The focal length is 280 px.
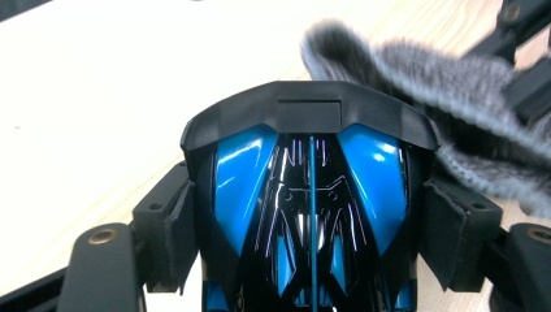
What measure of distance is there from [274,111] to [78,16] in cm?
31.4

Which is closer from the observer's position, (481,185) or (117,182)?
(481,185)

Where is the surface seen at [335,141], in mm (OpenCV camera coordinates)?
(16, -4, 75)

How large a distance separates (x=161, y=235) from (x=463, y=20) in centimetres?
39.3

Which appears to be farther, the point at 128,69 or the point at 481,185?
the point at 128,69

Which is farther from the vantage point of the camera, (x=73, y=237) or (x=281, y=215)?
(x=73, y=237)

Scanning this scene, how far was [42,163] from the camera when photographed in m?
0.201

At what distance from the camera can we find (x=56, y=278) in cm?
5.8

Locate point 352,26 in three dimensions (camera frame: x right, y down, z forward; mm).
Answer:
(82, -139, 300)

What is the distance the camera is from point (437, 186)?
7.6 centimetres

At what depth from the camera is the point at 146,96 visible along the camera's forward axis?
0.237 meters

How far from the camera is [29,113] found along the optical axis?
221 millimetres

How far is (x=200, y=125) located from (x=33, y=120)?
0.220m

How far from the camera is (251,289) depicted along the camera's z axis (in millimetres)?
76

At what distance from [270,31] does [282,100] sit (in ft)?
0.790

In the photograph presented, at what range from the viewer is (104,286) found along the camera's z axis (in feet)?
0.165

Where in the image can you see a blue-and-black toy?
(309,195)

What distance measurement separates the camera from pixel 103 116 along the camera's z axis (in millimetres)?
224
